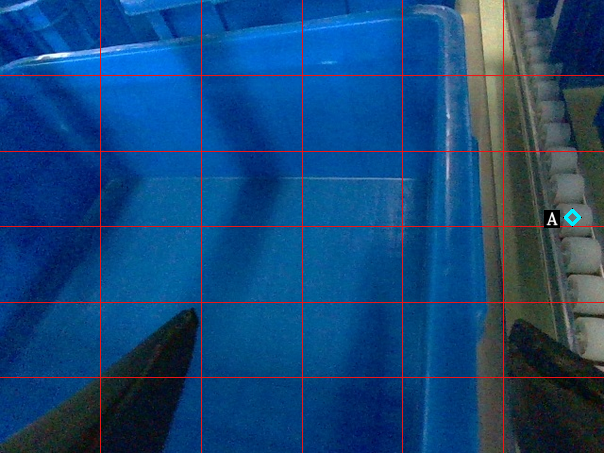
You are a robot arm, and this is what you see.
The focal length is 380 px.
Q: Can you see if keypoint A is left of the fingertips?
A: No.
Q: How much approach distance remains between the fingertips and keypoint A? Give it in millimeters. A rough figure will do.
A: 227 millimeters or so.
